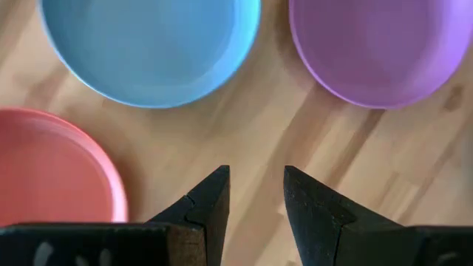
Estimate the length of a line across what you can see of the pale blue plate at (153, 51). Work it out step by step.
Real size ≈ 17.1 cm
Edges: (58, 53), (247, 53)
Size in pixels = 247 - 58 = 189 px
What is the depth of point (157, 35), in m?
0.245
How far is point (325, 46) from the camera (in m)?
0.264
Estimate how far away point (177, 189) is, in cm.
26.2
